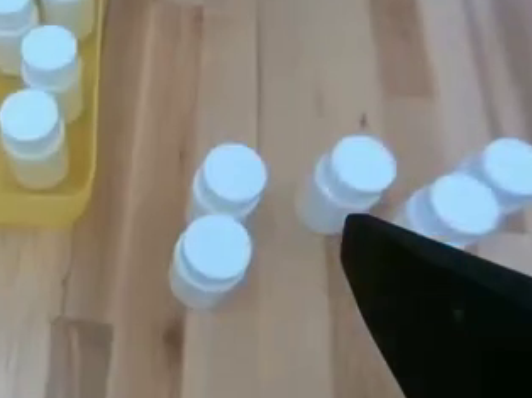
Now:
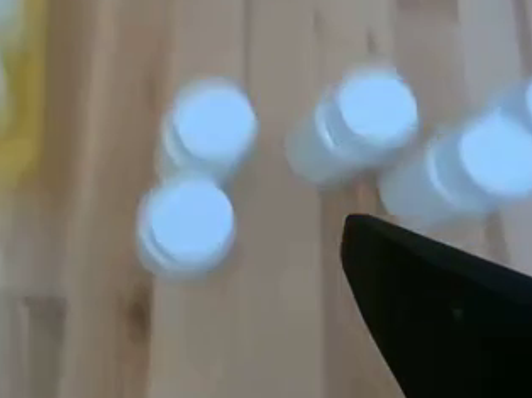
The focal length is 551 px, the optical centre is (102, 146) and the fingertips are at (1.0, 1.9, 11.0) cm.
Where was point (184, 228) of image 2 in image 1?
[212, 251]
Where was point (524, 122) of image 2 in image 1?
[483, 178]
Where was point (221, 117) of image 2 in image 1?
[241, 166]
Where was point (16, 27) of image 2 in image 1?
[76, 102]
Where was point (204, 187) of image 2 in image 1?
[227, 220]
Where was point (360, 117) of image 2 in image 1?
[351, 171]
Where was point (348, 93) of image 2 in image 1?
[341, 153]
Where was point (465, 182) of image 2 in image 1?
[438, 224]
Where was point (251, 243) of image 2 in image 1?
[267, 279]
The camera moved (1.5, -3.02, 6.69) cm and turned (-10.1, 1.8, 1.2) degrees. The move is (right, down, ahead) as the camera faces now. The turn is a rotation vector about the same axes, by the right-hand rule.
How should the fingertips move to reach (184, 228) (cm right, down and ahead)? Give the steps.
Match in image 1: (212, 251)
Lens distortion: small
With the camera's turn undone = (212, 251) rotated by (10.1, -1.8, -1.2) degrees = (193, 150)
Disparity in y = 150 - 228 = -78 px
Pixels from centre = 150 - 146 = 4 px
Depth = (focal length * move down - pixels from centre * move ahead) / disparity = (551 * (-3.02) - 4 * 6.69) / (-78) = (-1664.02 - 26.76) / (-78) = -1690.78 / (-78) = 21.7 cm
Right of the camera = (x - centre x) * depth / focal length = (184 - 102) * 21.7 / 551 = 3.2 cm
Down from the camera = (y - centre y) * depth / focal length = (228 - 146) * 21.7 / 551 = 3.2 cm
From the fingertips = (right, down, depth) - fingertips = (3.2, 3.2, 21.7) - (1.0, 1.9, 11.0) = (2.2, 1.3, 10.7) cm
Is that point where the fingertips would close? no
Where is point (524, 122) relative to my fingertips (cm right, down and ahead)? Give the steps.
Match in image 1: (483, 178)
Lens distortion: small
With the camera's turn undone = (483, 178) rotated by (10.1, -1.8, -1.2) degrees = (460, 73)
Disparity in x = 460 - 524 = -64 px
Pixels from centre = 460 - 102 = 358 px
Depth = (focal length * move right - pixels from centre * move ahead) / disparity = (551 * 1.5 - 358 * 6.69) / (-64) = (826.5 - 2395.02) / (-64) = -1568.52 / (-64) = 24.5 cm
Right of the camera ~ 19.0 cm
Down from the camera ~ -1.1 cm
From the fingertips = (right, down, depth) - fingertips = (19.0, -1.1, 24.5) - (1.0, 1.9, 11.0) = (18.0, -3.0, 13.5) cm
Is that point where the fingertips would close? no
